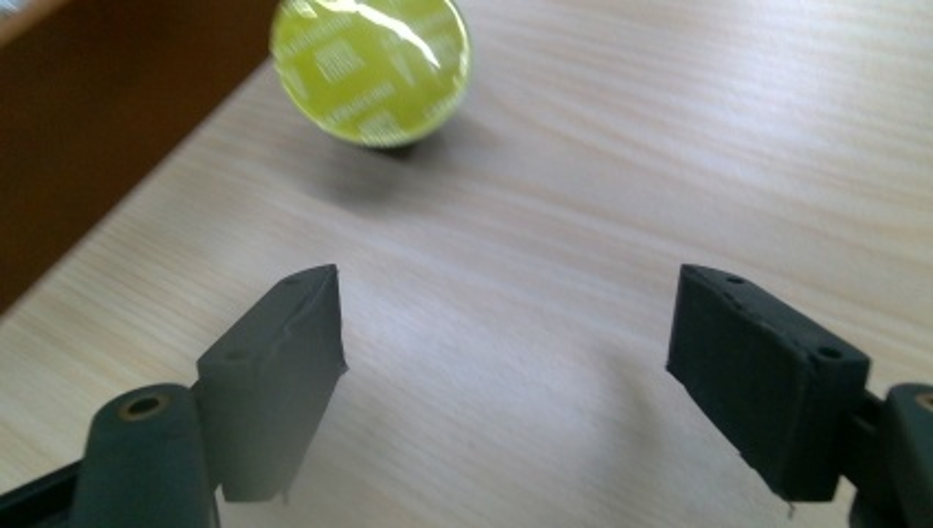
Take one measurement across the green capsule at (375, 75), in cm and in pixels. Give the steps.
Physical size ≈ 5.1 cm
Edge pixels: (278, 75), (469, 75)
Apparent size = 469 − 278 = 191 px
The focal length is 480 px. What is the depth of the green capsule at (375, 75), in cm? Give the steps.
Distance from the camera = focal length × physical size / apparent size = 480 × 5.1 / 191 = 12.8 cm
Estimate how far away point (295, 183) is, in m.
0.15
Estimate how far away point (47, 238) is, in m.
0.14
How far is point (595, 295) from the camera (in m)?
0.13
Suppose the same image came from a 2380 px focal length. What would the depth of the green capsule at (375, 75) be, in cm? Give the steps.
Distance from the camera = focal length × physical size / apparent size = 2380 × 5.1 / 191 = 63.5 cm
